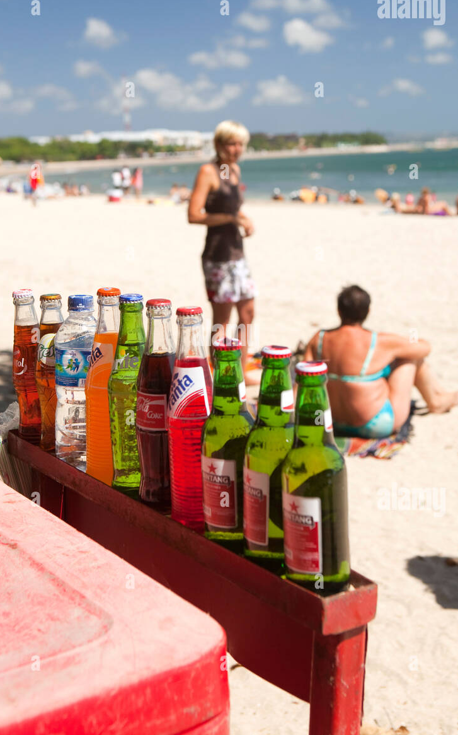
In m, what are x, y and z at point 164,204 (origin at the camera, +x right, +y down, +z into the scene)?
(-2.95, -7.49, 33.90)

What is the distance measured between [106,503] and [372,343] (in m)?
3.46

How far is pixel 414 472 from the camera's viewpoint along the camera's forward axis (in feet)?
17.1

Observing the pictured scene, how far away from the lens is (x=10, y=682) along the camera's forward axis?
1.23 metres

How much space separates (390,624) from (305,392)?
2.37m

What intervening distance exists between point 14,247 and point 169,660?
16666mm

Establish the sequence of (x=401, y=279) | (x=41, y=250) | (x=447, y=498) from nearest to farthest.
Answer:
(x=447, y=498)
(x=401, y=279)
(x=41, y=250)

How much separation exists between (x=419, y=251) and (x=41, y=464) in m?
13.8

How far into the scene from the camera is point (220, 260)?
621 centimetres

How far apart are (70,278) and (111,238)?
21.0 ft

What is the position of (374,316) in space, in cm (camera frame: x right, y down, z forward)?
(190, -66, 966)

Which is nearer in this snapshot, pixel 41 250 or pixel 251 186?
pixel 41 250

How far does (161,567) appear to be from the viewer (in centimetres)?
196

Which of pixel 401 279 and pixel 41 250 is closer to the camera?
pixel 401 279

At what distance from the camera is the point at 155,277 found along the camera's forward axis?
40.5 feet

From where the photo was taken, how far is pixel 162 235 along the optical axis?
63.5ft

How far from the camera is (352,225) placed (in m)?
21.3

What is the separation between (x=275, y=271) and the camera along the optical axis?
13.2m

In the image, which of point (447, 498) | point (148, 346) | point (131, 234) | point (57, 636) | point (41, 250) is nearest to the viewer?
point (57, 636)

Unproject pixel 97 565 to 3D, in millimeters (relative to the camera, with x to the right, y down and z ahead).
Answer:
(-291, 438, 1639)

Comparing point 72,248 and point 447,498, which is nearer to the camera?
point 447,498

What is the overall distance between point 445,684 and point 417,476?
2144mm

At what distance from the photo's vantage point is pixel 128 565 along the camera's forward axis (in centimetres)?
164
